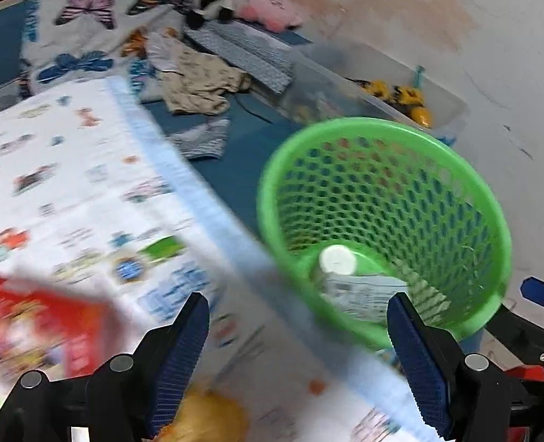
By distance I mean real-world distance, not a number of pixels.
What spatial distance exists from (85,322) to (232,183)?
61.8 cm

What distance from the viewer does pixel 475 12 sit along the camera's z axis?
611 mm

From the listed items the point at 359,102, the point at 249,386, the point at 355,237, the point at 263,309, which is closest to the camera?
the point at 249,386

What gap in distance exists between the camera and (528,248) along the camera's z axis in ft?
2.57

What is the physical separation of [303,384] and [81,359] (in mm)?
148

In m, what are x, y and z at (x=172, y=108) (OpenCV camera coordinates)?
(-0.296, -0.329, 0.909)

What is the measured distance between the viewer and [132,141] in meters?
0.35

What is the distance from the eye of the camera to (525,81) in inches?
23.74

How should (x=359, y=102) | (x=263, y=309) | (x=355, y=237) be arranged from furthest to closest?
(x=359, y=102)
(x=355, y=237)
(x=263, y=309)

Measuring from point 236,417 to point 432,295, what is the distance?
32.3 centimetres

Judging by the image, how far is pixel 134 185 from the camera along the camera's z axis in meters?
0.31

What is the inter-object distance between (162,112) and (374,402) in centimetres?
92.3

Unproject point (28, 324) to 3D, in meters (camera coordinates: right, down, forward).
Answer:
(-0.137, 0.058, 0.142)

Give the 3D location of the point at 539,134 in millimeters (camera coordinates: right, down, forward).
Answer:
(693, -224, 634)

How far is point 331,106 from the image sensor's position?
2.534 feet

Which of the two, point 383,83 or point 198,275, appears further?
point 383,83

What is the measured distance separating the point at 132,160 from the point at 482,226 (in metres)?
0.40

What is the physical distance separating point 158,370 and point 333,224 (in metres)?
0.45

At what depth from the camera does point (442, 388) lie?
6.3 cm

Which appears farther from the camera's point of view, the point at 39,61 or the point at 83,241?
the point at 39,61

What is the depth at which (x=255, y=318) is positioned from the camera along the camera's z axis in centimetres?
24.3

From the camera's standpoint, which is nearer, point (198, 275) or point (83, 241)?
point (198, 275)

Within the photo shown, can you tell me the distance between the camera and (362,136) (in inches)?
15.03
